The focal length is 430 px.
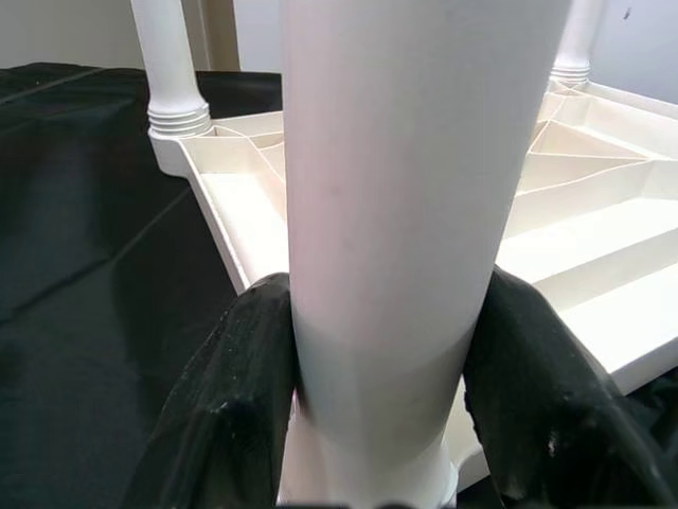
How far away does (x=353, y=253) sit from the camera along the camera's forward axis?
60 mm

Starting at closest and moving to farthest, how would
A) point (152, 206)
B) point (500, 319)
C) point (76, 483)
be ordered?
point (500, 319), point (76, 483), point (152, 206)

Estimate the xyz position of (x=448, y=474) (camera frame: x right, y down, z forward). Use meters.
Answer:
(0.025, 0.052, 0.098)

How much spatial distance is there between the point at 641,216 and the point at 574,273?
11.8 centimetres

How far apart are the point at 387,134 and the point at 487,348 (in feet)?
0.135

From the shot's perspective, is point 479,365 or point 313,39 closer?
point 313,39

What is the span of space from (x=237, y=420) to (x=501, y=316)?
44 millimetres

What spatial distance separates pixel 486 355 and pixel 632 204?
0.270 m

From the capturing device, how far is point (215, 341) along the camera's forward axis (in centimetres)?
6.6

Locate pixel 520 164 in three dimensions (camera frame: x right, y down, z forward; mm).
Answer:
(26, -12, 61)

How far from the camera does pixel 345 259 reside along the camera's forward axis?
0.200 feet

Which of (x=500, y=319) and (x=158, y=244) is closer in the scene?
(x=500, y=319)

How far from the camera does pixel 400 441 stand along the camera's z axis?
3.13 inches

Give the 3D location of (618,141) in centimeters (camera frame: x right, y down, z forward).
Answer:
(23.9, -9.2, 36.7)

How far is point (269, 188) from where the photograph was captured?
294mm

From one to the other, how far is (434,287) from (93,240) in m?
0.247

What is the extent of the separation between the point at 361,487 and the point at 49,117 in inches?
20.04

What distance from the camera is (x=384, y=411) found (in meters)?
0.074

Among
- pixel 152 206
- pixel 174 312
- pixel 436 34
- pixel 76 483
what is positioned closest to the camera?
pixel 436 34

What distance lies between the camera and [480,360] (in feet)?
0.245

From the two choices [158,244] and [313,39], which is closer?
[313,39]

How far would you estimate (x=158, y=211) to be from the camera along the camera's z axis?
0.281 metres

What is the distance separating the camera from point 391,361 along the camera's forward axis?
0.221 ft
